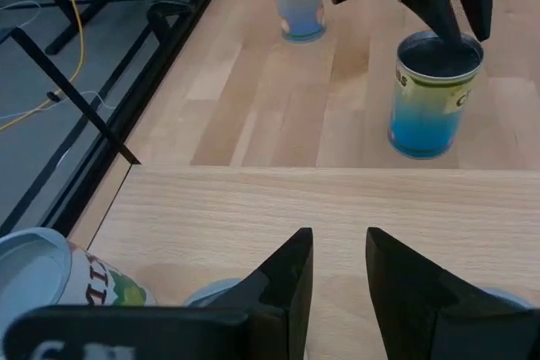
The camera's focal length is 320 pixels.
Find the true width of the can at (437, 68). Answer in inches. 2.3 inches
the depth at the can at (437, 68) (inches)? 9.9 inches
Need depth of the cylindrical tin at (310, 21) from the camera. Answer in inches. 17.6 inches
